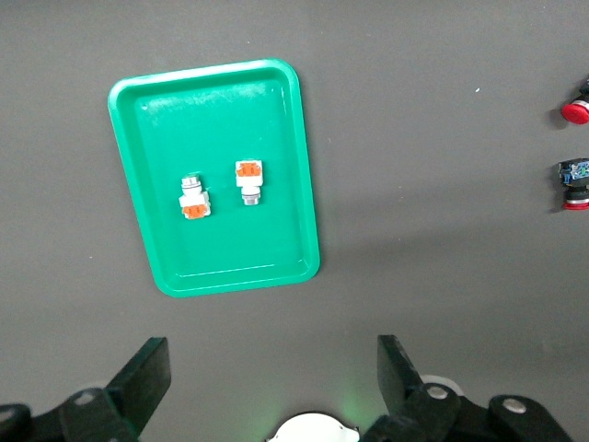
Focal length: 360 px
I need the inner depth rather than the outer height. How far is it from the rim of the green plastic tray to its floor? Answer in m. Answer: 0.028
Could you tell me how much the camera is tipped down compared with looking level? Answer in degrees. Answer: 74
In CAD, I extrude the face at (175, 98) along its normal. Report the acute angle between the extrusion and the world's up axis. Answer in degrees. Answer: 3
